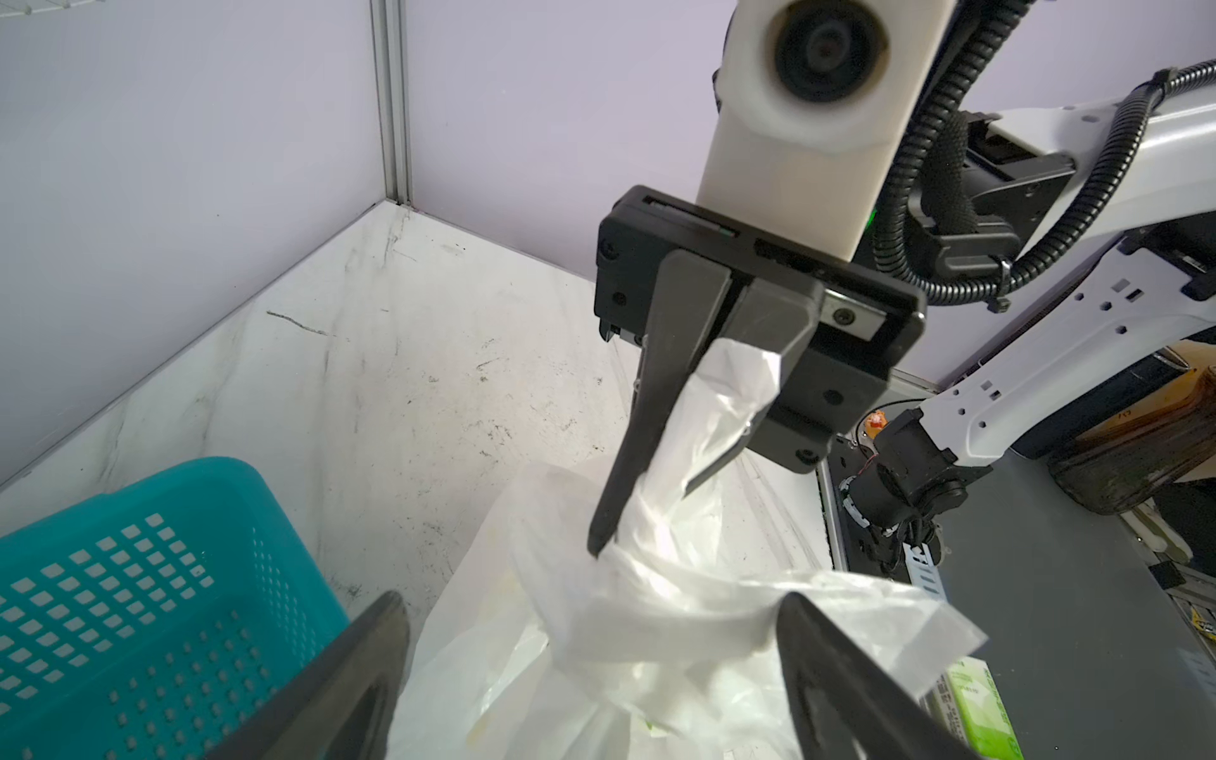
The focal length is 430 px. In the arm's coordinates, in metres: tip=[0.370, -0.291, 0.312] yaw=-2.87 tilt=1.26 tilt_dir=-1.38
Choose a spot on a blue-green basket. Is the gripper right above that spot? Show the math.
Blue-green basket: pixel (171, 605)
Spot straight below the gripper: below the picture
Error right in the picture ≈ -0.229 m
Error up in the picture ≈ 0.074 m
Picture right, in the arm's axes = (cos(yaw), sin(yaw)) = (cos(-2.87), sin(-2.87)) = (-0.963, -0.268)
Picture up, in the arm's axes = (-sin(yaw), cos(yaw)) = (0.268, -0.963)
Move = error right · picture right + error up · picture up = -0.229 · (-0.963, -0.268) + 0.074 · (0.268, -0.963) = (0.240, -0.010) m
Goal = tip + move = (0.370, -0.291) + (0.240, -0.010) = (0.610, -0.301) m
Length of the move = √(0.240² + (-0.010)²) = 0.240 m
Lined up (within 0.02 m)? 0.240 ≥ 0.02, so no
